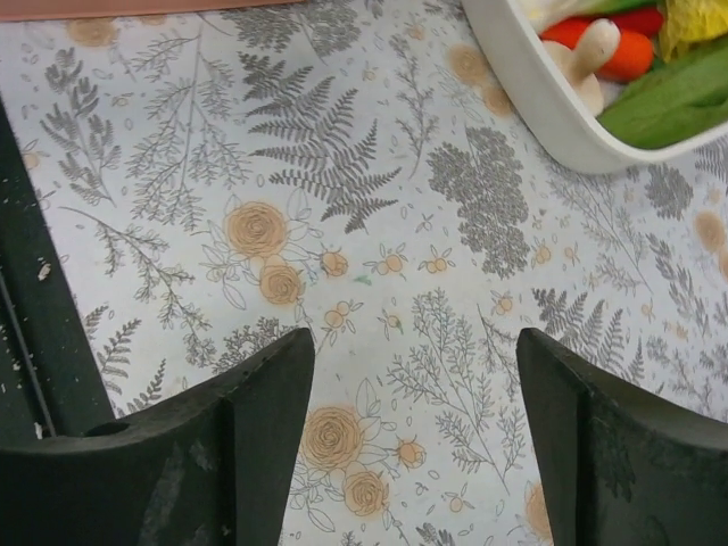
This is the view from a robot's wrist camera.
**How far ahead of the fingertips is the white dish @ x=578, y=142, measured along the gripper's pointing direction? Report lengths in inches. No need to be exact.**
10 inches

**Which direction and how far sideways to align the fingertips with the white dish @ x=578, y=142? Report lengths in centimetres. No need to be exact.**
right: 13 centimetres

